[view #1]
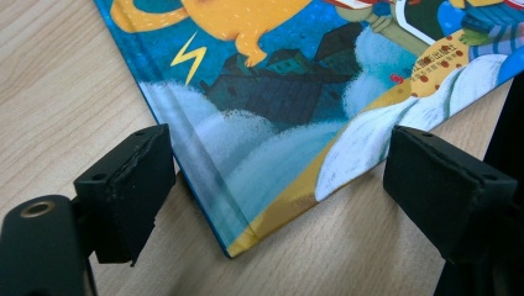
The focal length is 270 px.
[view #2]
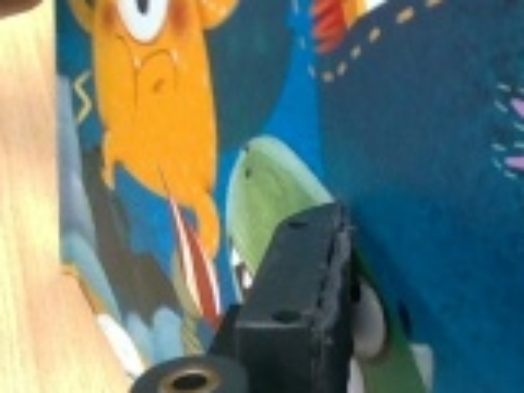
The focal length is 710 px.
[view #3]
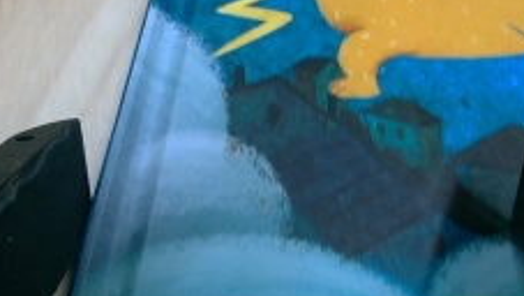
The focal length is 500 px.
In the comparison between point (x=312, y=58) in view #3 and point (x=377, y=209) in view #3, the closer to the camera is point (x=377, y=209) in view #3.
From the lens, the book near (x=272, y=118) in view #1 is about 10.1 cm away.
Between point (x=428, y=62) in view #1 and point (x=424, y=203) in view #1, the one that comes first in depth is point (x=424, y=203) in view #1.
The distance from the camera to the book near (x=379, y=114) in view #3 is 10.3 cm.
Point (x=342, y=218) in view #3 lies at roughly 9.3 cm from the camera.
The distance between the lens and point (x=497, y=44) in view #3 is 12.0 cm.
